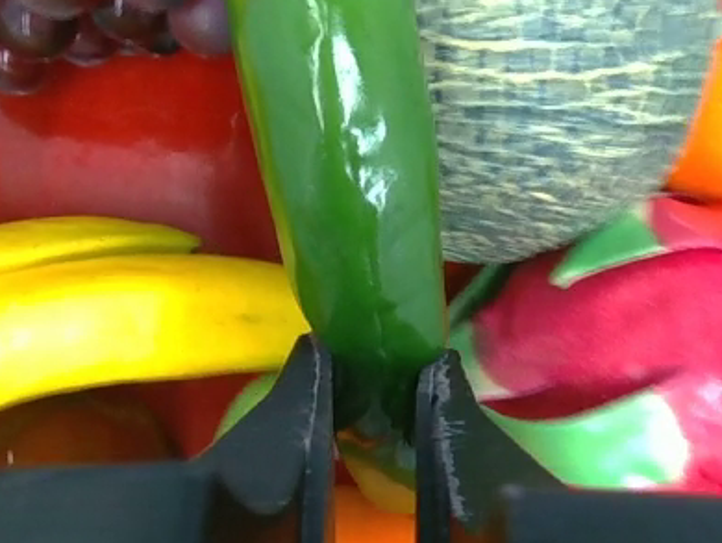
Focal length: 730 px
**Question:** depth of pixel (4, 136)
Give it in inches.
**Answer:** Maybe 8.7 inches.

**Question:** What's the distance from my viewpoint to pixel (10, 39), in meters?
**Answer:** Around 0.173 meters.

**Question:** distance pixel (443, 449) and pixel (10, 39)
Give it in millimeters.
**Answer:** Around 147 millimeters.

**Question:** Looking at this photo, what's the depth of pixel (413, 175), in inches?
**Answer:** I'd say 4.4 inches.

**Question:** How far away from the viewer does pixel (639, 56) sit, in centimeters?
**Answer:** I'd say 13.8 centimeters.

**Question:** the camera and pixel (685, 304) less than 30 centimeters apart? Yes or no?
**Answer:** yes

